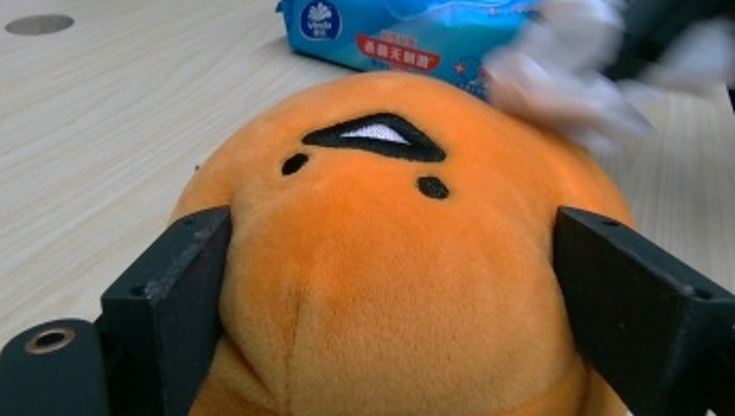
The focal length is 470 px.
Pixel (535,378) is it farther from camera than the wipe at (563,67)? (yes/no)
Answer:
No
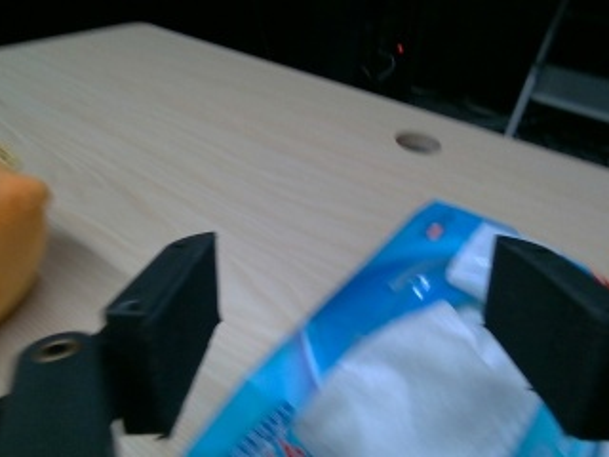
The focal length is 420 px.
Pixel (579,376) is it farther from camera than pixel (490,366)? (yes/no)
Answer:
No
